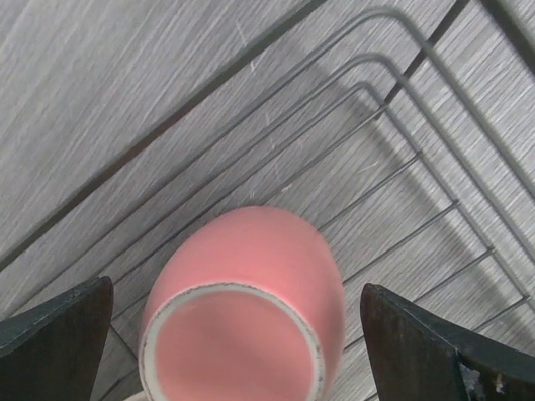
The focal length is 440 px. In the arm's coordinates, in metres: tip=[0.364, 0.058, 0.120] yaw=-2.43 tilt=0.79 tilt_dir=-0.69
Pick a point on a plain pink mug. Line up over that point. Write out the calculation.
Plain pink mug: at (241, 342)
Spot straight below the gripper: (233, 293)
Offset right in the picture ≈ 0.006 m
Offset up in the picture ≈ -0.010 m
Picture right, in the arm's axes = (cos(yaw), sin(yaw)) = (cos(-2.43), sin(-2.43)) = (-0.757, -0.653)
Picture up, in the arm's axes = (-sin(yaw), cos(yaw)) = (0.653, -0.757)
Move = offset right × picture right + offset up × picture up = 0.006 × (-0.757, -0.653) + (-0.010) × (0.653, -0.757) = (-0.011, 0.004) m
Target = tip + move = (0.364, 0.058) + (-0.011, 0.004) = (0.353, 0.062) m
Length of the move = √((-0.011)² + 0.004²) = 0.012 m
Lined up already (within 0.02 m)? 0.012 < 0.02, so yes
